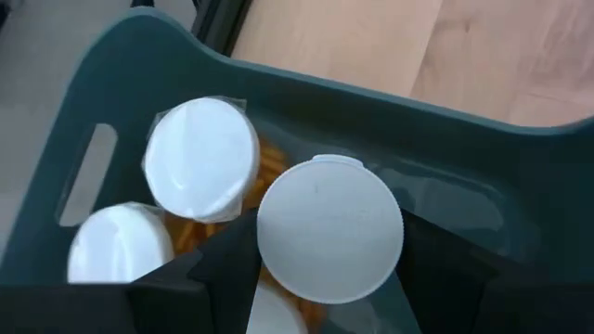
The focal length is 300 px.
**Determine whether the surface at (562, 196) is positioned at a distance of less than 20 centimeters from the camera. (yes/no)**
Yes.

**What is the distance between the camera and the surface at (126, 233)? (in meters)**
0.109 meters.

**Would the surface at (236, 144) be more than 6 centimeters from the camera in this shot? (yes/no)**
Yes.

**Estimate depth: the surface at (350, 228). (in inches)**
3.4 inches.

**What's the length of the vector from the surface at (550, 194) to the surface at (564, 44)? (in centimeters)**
8.0 centimeters.

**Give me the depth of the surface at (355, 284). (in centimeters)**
8.5 centimeters.

